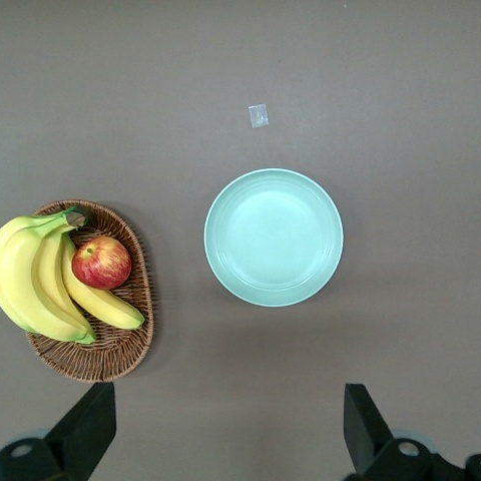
Determine whether the pale mint-green plate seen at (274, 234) is within 35 in of the end-effector fingertips. Reply YES or NO.
Answer:
YES.
